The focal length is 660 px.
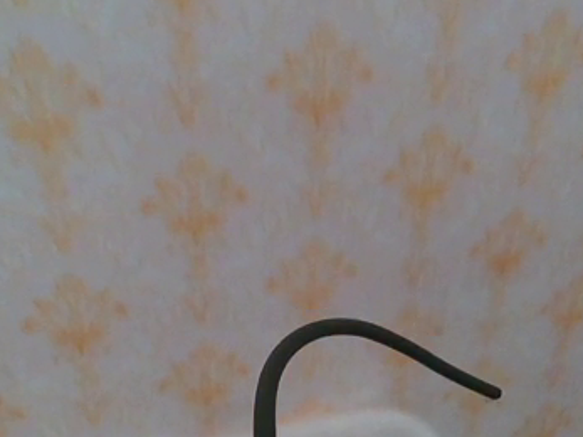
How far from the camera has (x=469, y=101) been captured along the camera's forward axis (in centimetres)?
39.3

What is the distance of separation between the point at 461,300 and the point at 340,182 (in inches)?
5.48

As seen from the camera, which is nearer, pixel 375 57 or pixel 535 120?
pixel 375 57

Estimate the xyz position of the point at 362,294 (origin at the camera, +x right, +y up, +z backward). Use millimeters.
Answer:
(46, -50, -430)

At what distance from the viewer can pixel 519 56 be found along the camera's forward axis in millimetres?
391

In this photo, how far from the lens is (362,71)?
14.28 inches

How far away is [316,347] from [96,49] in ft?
0.760

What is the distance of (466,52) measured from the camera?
37.9 centimetres

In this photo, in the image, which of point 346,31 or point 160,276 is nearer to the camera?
point 346,31

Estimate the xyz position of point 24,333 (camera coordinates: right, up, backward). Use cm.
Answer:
(-15.0, -6.5, -36.2)

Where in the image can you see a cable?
(267, 417)

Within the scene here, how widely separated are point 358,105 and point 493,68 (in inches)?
3.27

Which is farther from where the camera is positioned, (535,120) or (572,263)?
(572,263)

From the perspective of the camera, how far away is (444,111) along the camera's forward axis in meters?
0.390

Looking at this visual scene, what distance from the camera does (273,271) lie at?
15.72 inches

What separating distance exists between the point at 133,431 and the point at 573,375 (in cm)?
35.6

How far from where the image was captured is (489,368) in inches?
19.75

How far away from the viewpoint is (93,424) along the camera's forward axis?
1.323 ft
